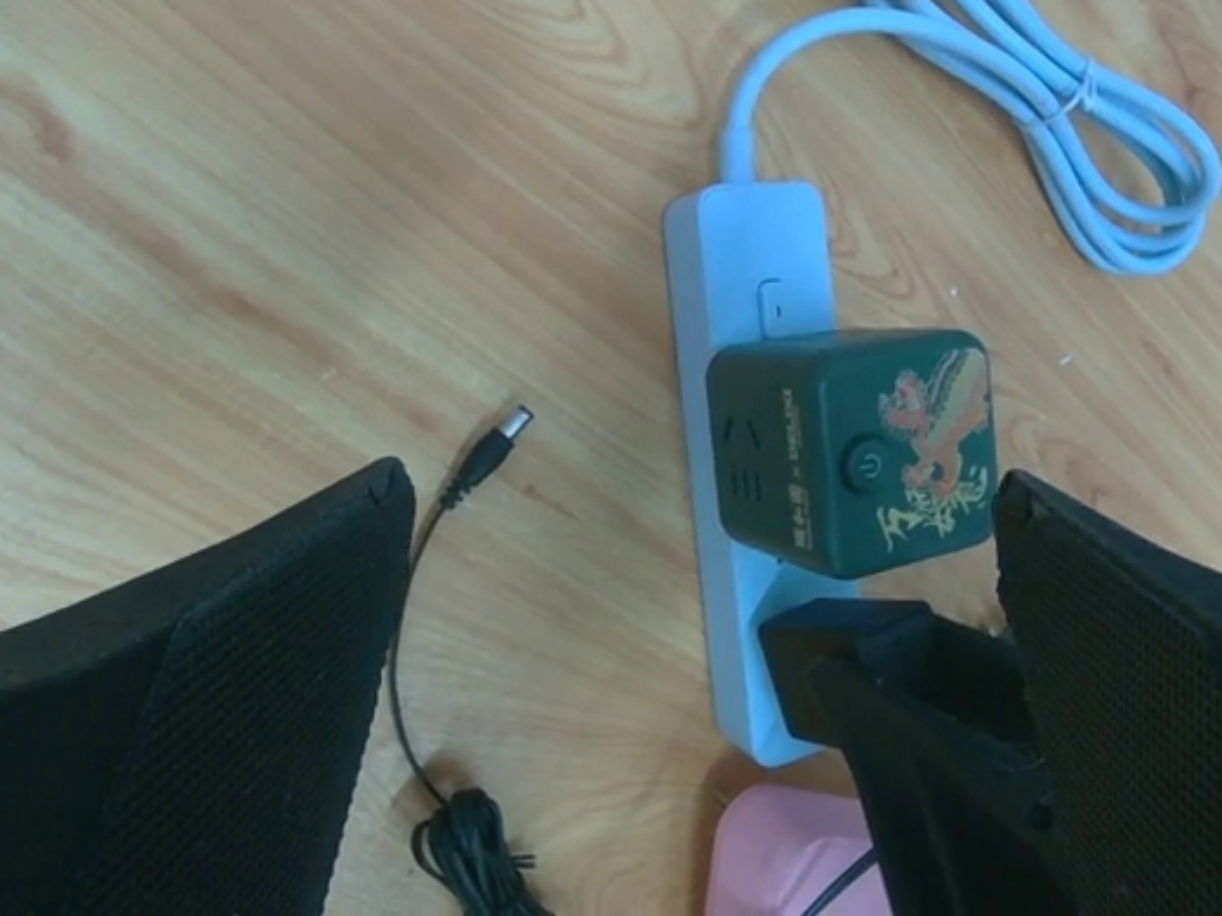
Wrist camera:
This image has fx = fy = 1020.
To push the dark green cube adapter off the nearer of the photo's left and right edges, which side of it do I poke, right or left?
Left.
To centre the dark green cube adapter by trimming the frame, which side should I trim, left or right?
Left.
